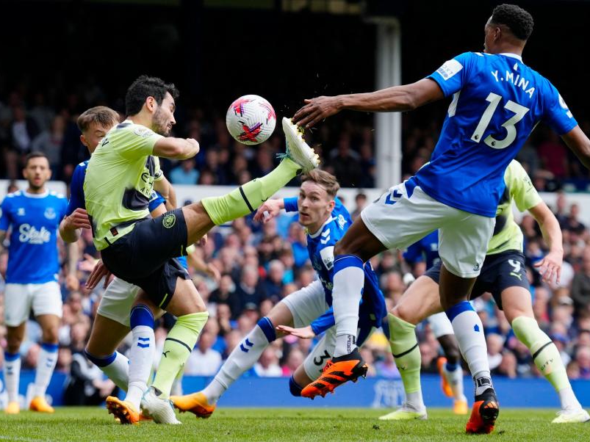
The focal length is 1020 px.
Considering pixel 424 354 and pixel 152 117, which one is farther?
pixel 424 354

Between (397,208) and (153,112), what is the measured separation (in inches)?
73.2

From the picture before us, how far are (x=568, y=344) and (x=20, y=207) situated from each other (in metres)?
8.67

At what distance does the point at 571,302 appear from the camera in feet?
52.5

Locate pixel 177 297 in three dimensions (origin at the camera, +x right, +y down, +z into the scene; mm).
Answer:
(-806, 526, 7000)

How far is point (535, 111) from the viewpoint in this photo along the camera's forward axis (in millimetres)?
6316

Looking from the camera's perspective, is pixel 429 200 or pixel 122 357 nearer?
pixel 429 200

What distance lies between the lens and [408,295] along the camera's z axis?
336 inches

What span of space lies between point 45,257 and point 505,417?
501 centimetres

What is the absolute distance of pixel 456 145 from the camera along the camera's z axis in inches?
246

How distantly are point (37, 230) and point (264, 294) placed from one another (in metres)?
4.56

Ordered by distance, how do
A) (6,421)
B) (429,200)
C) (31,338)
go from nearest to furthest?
(429,200) < (6,421) < (31,338)

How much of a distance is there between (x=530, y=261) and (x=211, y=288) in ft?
16.9

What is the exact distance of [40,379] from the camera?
10730 millimetres

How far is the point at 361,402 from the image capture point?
44.1 feet

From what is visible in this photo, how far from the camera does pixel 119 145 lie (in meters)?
6.57

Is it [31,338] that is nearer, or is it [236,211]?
[236,211]

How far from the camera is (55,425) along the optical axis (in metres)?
6.95

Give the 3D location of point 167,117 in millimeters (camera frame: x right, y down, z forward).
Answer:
(-878, -714, 7012)

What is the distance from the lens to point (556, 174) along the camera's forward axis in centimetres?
1912

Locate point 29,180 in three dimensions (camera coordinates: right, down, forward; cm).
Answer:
(-279, -42, 1075)

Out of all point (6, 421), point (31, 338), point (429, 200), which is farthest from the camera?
point (31, 338)

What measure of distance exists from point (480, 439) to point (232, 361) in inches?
108
